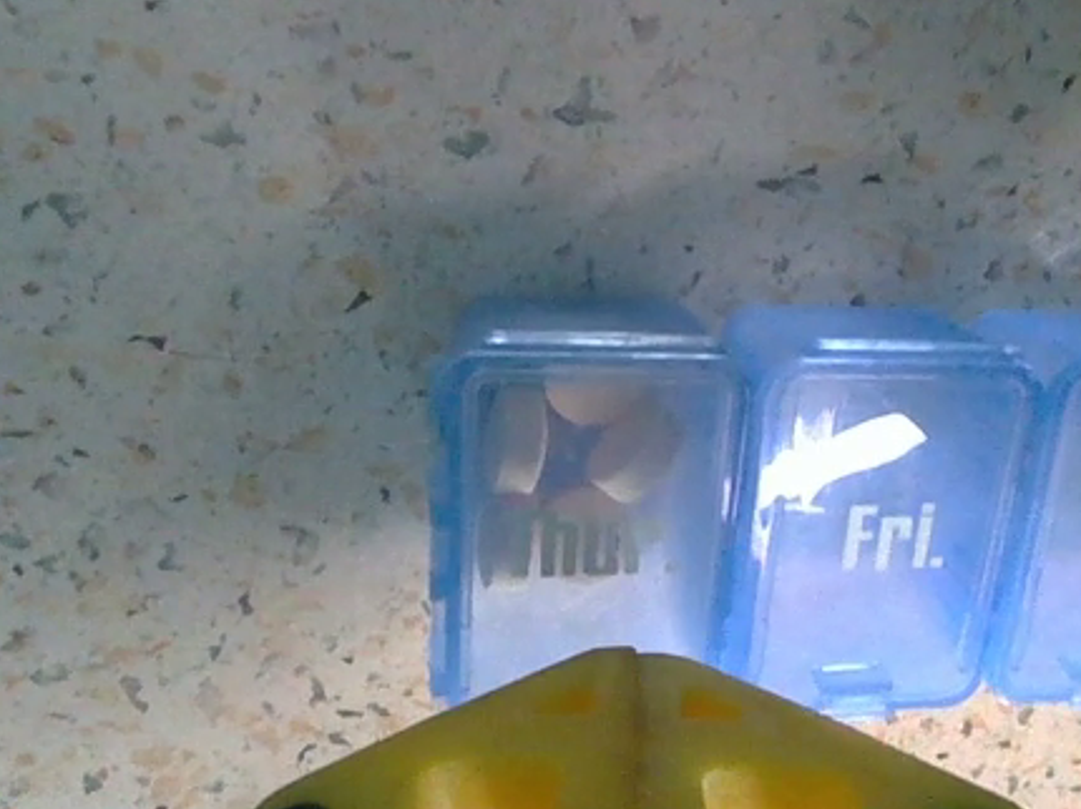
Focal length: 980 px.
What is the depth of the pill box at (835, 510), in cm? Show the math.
True size ≈ 2.7 cm
Endpoints: (737, 509), (1006, 514)
Size in the image = √((1006 - 737)² + (514 - 509)²) = 269 px
Depth = focal length · true size / size in the image = 980 · 2.7 / 269 = 9.8 cm
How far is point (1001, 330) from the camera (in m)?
0.107
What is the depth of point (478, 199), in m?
0.102
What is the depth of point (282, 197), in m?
0.098
